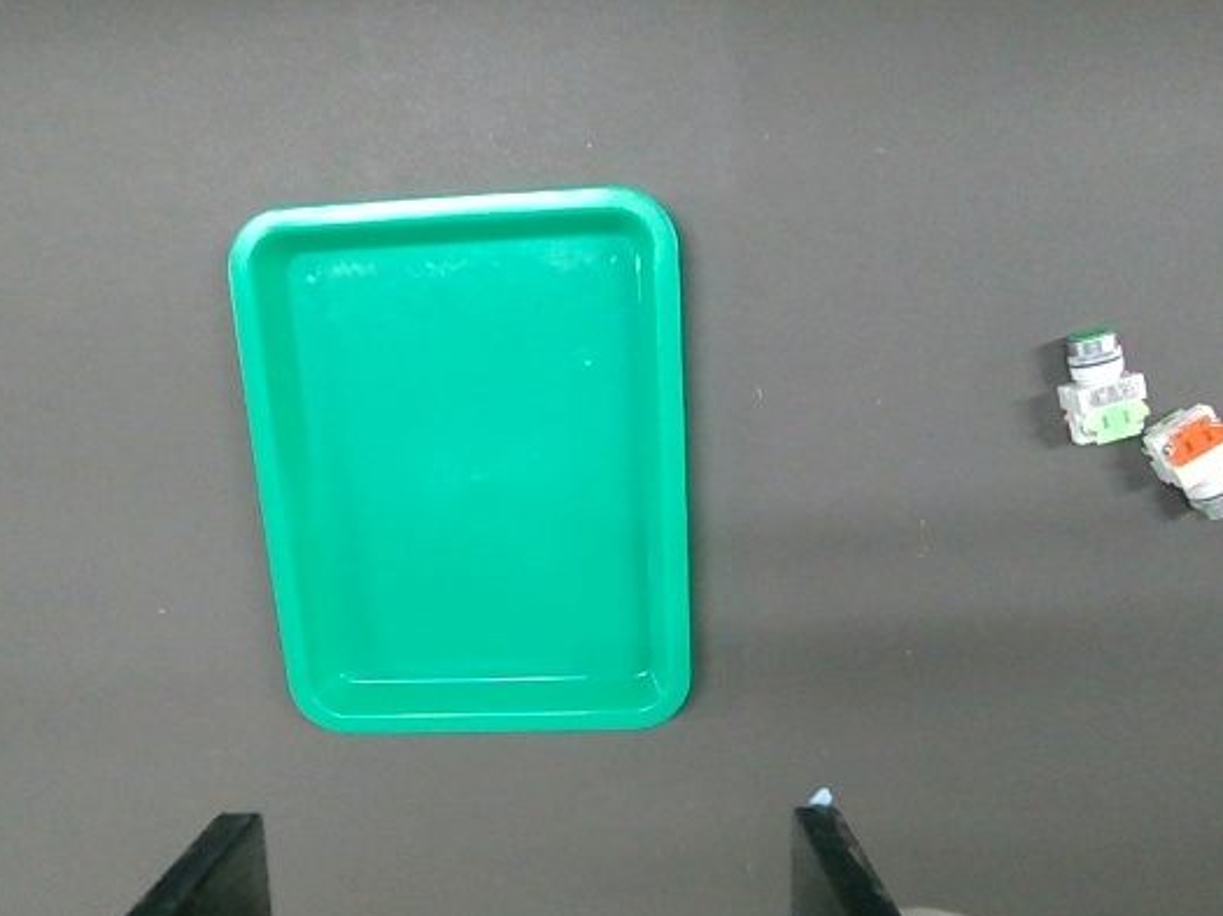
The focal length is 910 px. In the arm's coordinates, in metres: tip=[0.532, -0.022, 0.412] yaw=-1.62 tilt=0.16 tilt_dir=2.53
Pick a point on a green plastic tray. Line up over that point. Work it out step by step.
Green plastic tray: pixel (460, 362)
Going straight down, the gripper lands at: (629, 484)
Offset right in the image ≈ -0.104 m
Offset up in the image ≈ 0.077 m
Image right, in the arm's axes = (cos(yaw), sin(yaw)) = (cos(-1.62), sin(-1.62)) = (-0.049, -0.999)
Image up, in the arm's axes = (-sin(yaw), cos(yaw)) = (0.999, -0.049)
Move = offset right * image right + offset up * image up = -0.104 * (-0.049, -0.999) + 0.077 * (0.999, -0.049) = (0.082, 0.100) m
New position = tip + move = (0.532, -0.022) + (0.082, 0.100) = (0.614, 0.078) m
Distance to move = sqrt(0.082^2 + 0.100^2) = 0.129 m
Lined up to begin with (within 0.02 m)? 0.129 >= 0.02, so no
